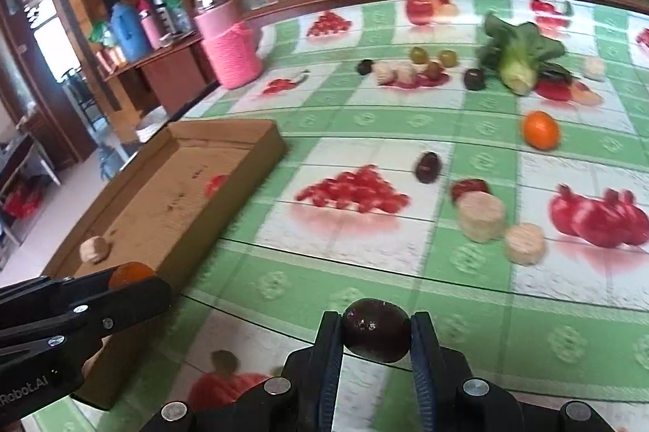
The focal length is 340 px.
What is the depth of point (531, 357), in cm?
16.5
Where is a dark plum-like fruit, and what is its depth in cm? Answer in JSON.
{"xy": [375, 329], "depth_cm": 11.1}
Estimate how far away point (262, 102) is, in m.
0.435
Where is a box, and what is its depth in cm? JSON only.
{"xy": [156, 217], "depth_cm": 30.7}
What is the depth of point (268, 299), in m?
0.222
